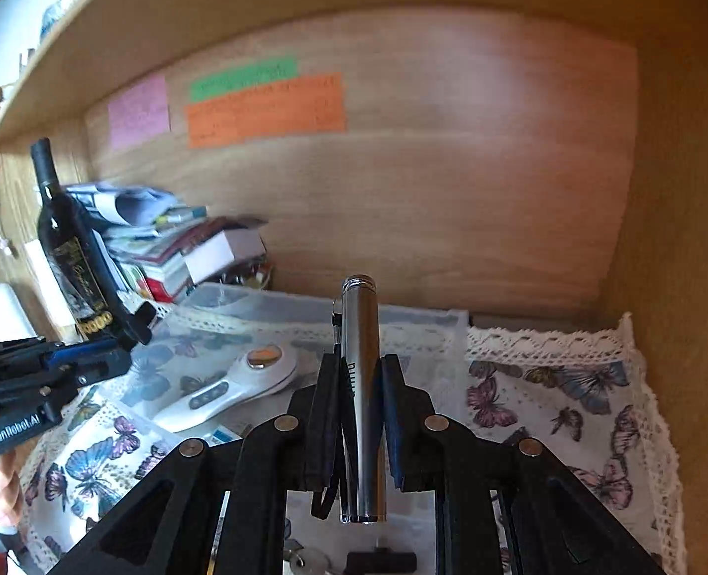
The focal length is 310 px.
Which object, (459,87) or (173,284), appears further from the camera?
(173,284)

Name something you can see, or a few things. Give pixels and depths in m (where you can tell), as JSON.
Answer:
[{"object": "bin", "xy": [444, 317], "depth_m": 0.230}, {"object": "bottle", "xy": [70, 264]}]

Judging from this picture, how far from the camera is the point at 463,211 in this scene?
0.299 m

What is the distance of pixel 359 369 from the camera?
10.9 cm

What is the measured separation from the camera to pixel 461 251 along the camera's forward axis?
0.323 metres

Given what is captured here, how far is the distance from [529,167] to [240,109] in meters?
0.316

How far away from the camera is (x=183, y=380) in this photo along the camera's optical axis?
271 mm

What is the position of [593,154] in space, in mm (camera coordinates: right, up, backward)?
(244, 137, -219)

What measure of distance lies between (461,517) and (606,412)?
26.8 centimetres

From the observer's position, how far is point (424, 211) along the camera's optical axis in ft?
1.020

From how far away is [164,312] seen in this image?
32.1 centimetres

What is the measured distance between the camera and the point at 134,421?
22.0 cm

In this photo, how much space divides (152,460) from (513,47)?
0.492 meters

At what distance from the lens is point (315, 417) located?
7.9 cm

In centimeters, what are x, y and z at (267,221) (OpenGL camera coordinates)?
(-10.6, 8.2, -36.1)

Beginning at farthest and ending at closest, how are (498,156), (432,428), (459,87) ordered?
(498,156) > (459,87) > (432,428)

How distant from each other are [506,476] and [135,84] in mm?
528

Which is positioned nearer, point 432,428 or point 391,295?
point 432,428
